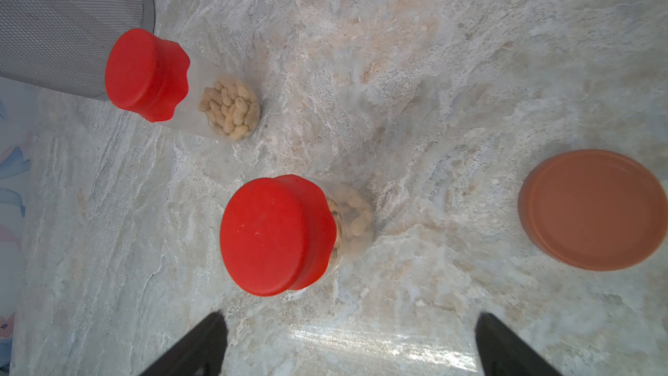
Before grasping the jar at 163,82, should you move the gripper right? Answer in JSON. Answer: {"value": false}
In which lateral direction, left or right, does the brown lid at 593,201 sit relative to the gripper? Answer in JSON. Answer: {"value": "right"}
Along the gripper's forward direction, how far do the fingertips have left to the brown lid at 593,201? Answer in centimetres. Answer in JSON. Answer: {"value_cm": 10.1}
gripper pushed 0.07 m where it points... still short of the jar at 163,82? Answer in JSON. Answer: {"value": true}
